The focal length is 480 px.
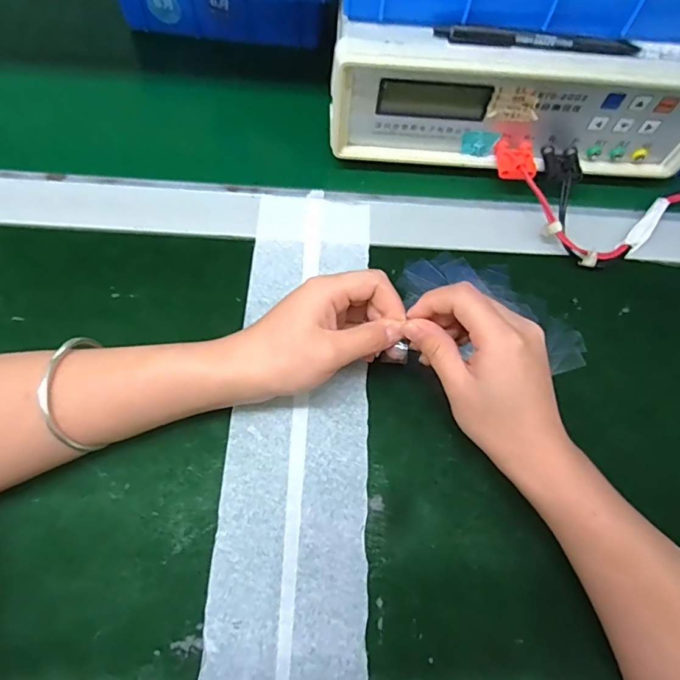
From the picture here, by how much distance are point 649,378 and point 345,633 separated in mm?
275

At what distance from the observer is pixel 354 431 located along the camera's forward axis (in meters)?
0.319

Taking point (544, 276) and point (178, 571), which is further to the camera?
point (544, 276)

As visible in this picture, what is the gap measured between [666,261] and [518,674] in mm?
322

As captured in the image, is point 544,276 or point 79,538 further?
point 544,276

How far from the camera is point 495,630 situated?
0.277 metres

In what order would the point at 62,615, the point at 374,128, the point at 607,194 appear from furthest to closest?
the point at 607,194 → the point at 374,128 → the point at 62,615

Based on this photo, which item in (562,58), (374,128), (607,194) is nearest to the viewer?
(562,58)

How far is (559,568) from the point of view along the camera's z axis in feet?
0.956

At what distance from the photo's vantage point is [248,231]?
374 millimetres

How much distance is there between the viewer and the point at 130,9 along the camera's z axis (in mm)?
426

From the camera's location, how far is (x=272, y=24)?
0.435m

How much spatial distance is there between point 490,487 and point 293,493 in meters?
0.127

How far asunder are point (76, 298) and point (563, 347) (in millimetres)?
354

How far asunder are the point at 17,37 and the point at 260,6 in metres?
0.245

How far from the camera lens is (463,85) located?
13.32 inches

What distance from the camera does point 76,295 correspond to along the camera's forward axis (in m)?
0.344

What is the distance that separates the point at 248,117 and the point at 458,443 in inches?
15.76

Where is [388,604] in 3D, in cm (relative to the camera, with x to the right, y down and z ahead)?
(2.8, 15.5, 27.9)

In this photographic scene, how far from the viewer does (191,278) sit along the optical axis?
35.3 centimetres

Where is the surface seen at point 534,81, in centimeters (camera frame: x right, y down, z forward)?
(13.5, -17.9, 33.1)

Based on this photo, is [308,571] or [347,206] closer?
[308,571]

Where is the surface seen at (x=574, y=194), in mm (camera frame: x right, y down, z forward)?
(202, -126, 413)
